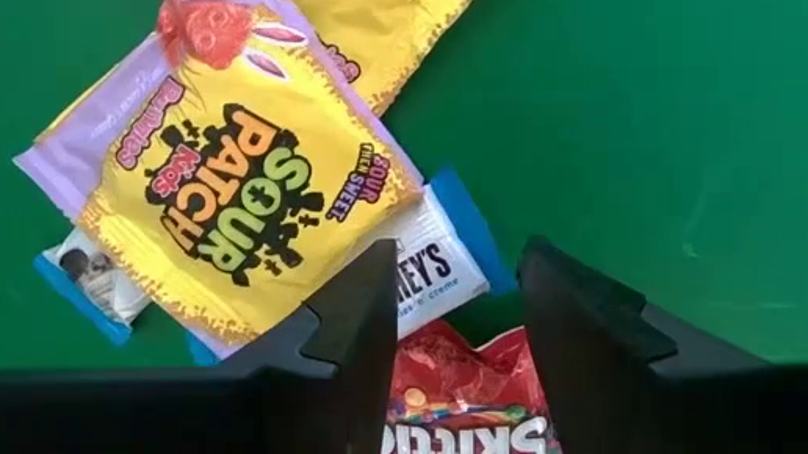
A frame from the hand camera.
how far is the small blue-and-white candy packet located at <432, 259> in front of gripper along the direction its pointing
1.0 cm.

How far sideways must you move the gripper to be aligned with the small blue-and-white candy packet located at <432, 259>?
0.7 cm to the left.

